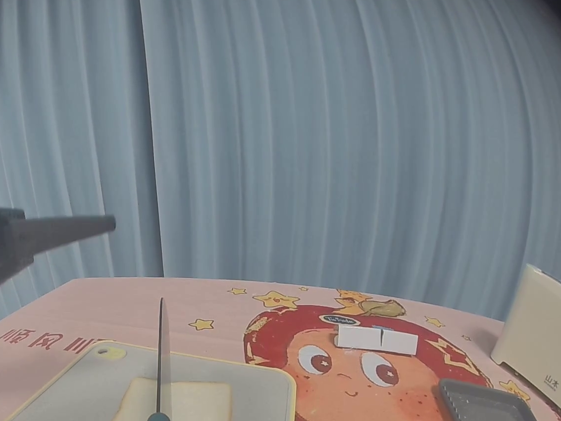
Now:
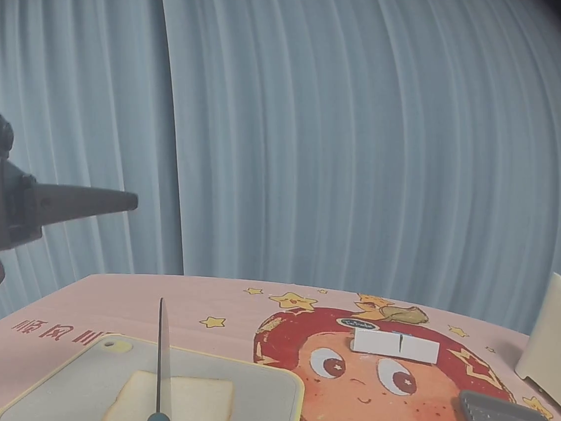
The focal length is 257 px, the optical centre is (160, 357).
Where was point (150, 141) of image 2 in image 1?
[126, 142]
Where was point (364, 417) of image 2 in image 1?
[353, 409]
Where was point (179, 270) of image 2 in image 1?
[160, 270]
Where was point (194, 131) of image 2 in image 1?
[171, 132]
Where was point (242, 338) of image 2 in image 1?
[232, 338]
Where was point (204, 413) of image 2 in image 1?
[206, 415]
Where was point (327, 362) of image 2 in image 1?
[314, 359]
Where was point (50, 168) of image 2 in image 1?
[25, 171]
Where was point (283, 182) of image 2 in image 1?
[259, 180]
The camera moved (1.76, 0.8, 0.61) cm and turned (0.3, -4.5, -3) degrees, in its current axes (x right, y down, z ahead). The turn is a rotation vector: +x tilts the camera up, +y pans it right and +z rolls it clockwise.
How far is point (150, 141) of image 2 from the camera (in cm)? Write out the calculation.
Match in image 1: (126, 142)
Lens distortion: too large to triangulate
Depth by eye ≈ 82.6 cm
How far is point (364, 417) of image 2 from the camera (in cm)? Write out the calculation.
Match in image 1: (353, 409)
Lens distortion: too large to triangulate
Depth by eye ≈ 18.5 cm
